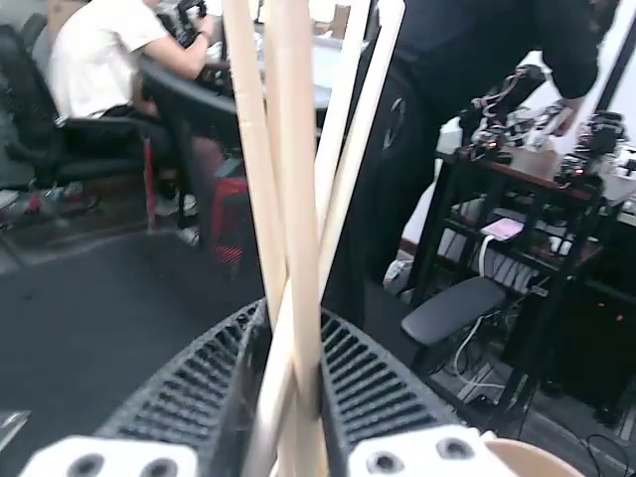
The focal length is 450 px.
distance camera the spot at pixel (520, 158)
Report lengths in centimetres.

~118.7 centimetres

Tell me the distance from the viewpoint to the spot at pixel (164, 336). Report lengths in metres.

~0.501 metres

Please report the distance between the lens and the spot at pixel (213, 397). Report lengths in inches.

~3.6 inches

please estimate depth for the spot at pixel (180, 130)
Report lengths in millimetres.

~741 millimetres

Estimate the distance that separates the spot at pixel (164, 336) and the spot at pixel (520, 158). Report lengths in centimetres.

~103.3 centimetres

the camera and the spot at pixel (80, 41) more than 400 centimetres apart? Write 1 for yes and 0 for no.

0

